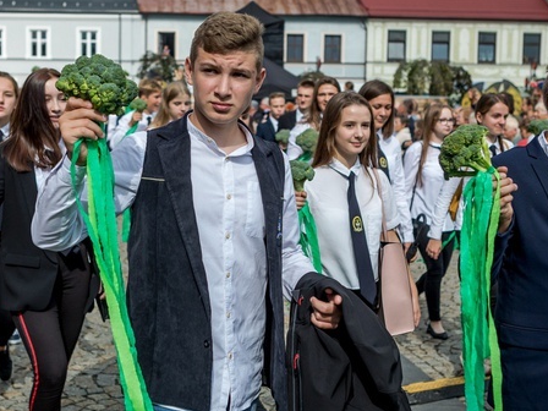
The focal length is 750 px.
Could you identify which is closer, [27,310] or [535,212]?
[535,212]

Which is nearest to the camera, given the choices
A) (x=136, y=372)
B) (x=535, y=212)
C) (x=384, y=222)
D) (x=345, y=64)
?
(x=136, y=372)

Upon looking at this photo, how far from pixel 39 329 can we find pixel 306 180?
1.74 meters

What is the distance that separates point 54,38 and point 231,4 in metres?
10.3

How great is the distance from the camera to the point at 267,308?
8.96ft

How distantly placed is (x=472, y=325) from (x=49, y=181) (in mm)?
1750

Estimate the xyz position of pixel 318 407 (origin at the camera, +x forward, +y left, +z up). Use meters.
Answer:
(2.66, -0.15, -0.71)

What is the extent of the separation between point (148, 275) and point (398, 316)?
221 cm

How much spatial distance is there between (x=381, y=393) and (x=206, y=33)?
144cm

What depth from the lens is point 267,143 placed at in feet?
9.28

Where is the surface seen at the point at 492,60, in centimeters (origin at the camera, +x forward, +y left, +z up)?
(4505, -1280, 854)

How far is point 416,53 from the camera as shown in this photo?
43.8 metres

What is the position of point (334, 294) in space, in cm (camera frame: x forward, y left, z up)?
(263, -21, -31)

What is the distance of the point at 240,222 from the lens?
260cm

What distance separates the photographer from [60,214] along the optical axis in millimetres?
2465

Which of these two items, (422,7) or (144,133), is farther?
(422,7)

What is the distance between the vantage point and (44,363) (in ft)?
12.3

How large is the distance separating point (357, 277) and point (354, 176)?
61 cm

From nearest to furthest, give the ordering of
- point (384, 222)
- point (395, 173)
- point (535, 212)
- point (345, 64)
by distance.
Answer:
point (535, 212) → point (384, 222) → point (395, 173) → point (345, 64)

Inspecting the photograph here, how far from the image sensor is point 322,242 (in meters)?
4.40

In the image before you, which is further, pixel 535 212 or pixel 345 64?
pixel 345 64

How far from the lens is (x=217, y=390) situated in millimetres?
2540

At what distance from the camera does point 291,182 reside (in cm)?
290
